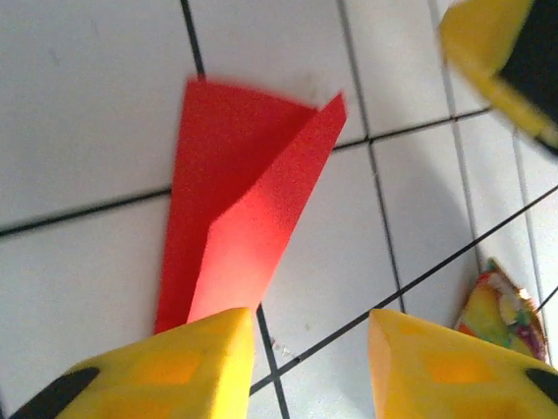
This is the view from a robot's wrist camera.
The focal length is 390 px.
Is the red paper near (253, 149) within 37 millimetres of the gripper's line of approach? Return JSON. -> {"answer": true}
How far in the gripper's pointing direction does the red paper near (253, 149) lie beyond the fingertips (millimetres)? Return JSON. -> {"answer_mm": 107}
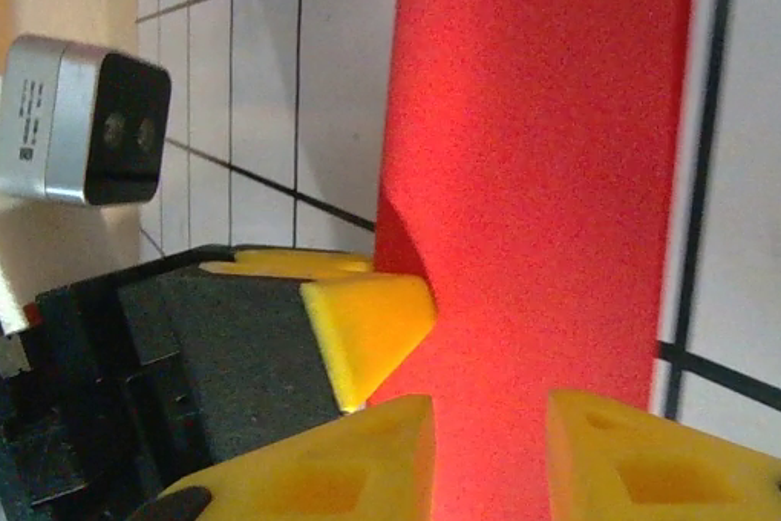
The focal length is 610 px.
Is the red sheet near (541, 43) within 30 millimetres of the gripper's line of approach? Return JSON. -> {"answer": false}
How far in the gripper's pointing direction does the red sheet near (541, 43) lie beyond the fingertips (millimetres)? Return JSON. -> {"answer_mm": 79}
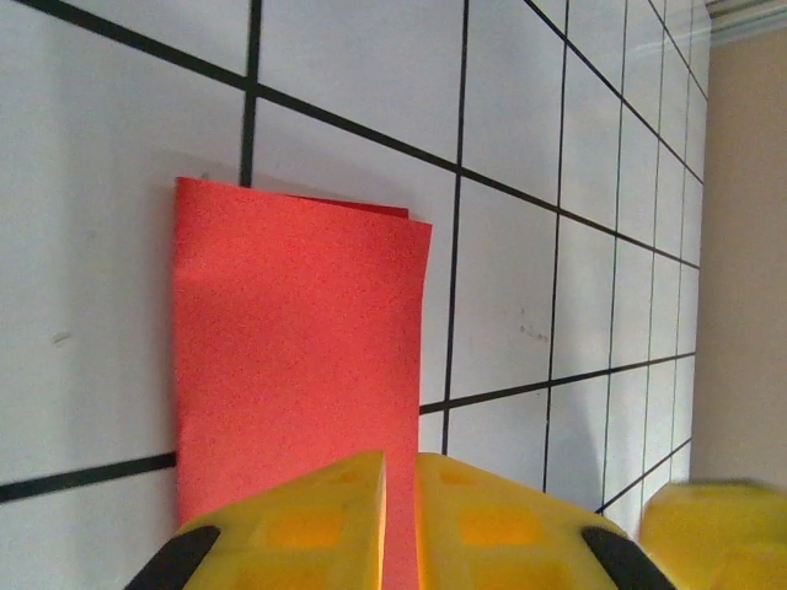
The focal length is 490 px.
How far in the gripper's pointing direction does the red paper near (299, 291) lie beyond the fingertips (millimetres)? Return JSON. -> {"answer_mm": 65}
